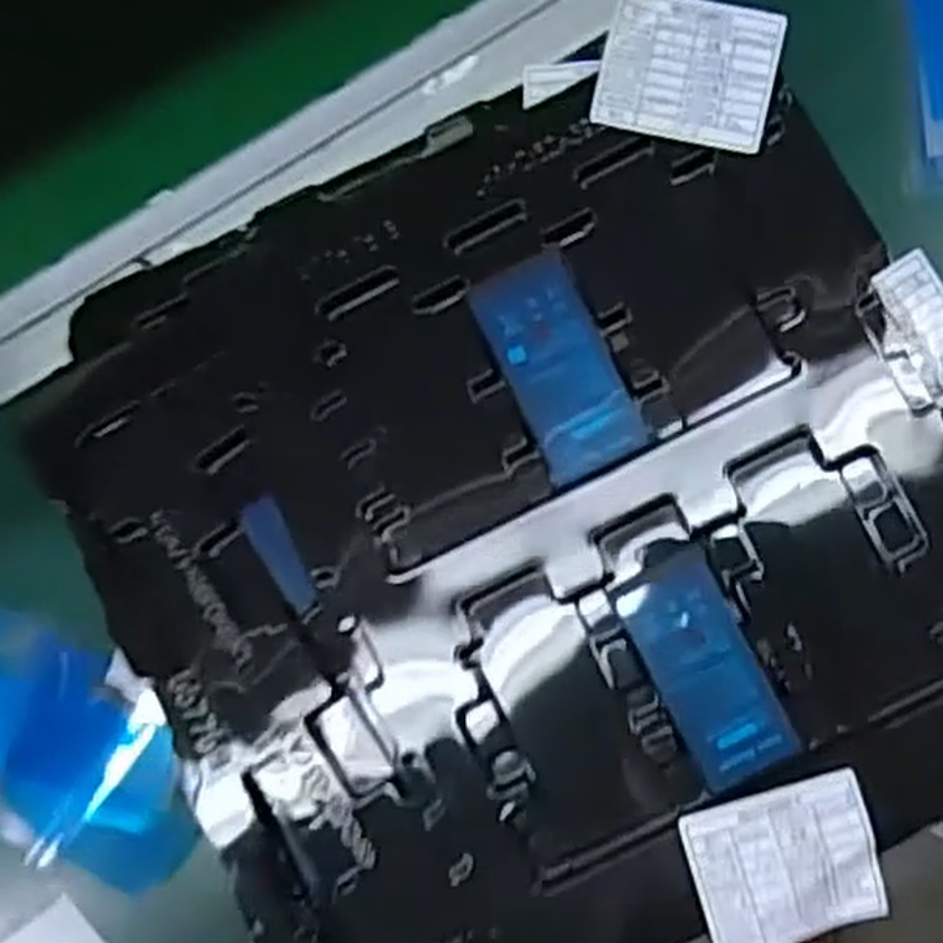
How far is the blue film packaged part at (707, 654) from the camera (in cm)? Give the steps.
Edge pixels: (650, 564), (760, 774)
True span: about 8.0 cm
Apparent span = sqrt((760 - 650)^2 + (774 - 564)^2) = 237 px
Focal length: about 1120 px
Distance = focal length * true span / apparent span = 1120 * 8.0 / 237 = 37.8 cm
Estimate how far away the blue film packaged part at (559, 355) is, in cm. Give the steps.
Edge pixels: (506, 269), (606, 467)
True span: about 7.8 cm
Apparent span = sqrt((606 - 506)^2 + (467 - 269)^2) = 222 px
Distance = focal length * true span / apparent span = 1120 * 7.8 / 222 = 39.4 cm
